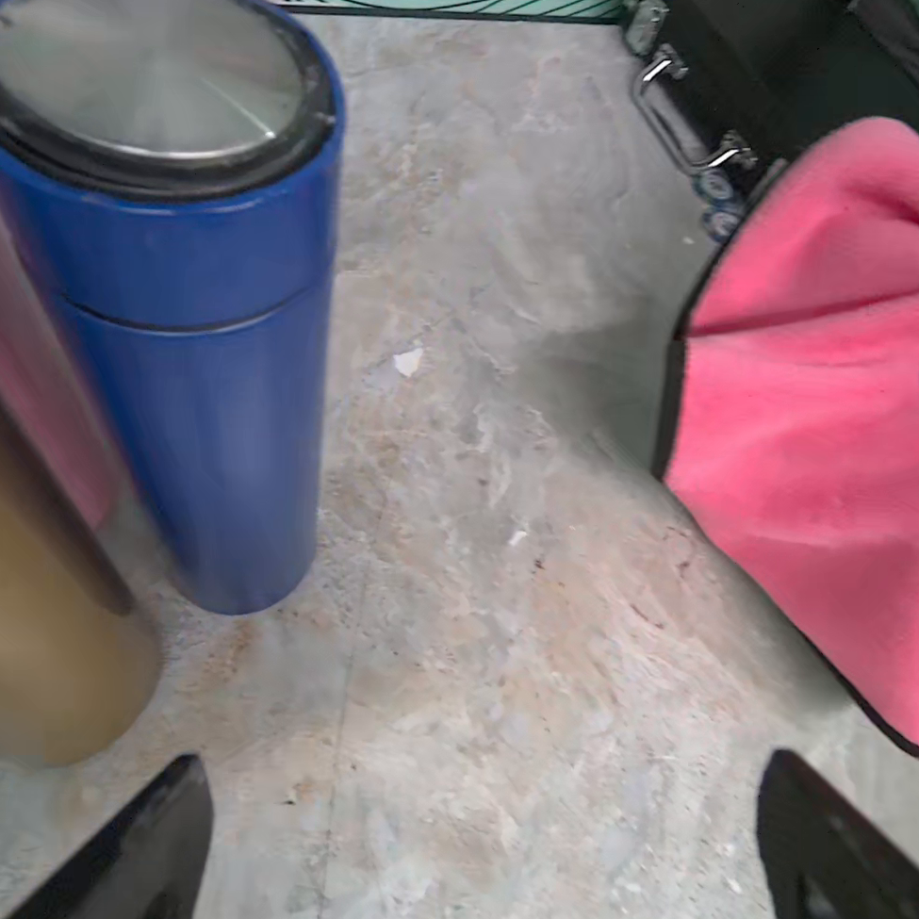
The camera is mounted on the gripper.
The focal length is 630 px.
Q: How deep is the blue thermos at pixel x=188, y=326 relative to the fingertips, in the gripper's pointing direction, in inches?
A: Around 2.1 inches forward.
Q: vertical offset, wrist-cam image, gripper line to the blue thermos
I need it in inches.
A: 1.8 inches up in the tool frame.
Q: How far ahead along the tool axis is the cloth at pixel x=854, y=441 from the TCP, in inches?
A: It's 7.1 inches.
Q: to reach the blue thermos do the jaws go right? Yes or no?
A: No.
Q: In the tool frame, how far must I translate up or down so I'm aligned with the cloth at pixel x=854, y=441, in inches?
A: It's 1.9 inches down.
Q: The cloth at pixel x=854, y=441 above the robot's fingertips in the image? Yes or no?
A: Yes.
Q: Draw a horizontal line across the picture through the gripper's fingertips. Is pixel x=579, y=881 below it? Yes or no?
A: Yes.
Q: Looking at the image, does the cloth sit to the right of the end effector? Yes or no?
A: Yes.
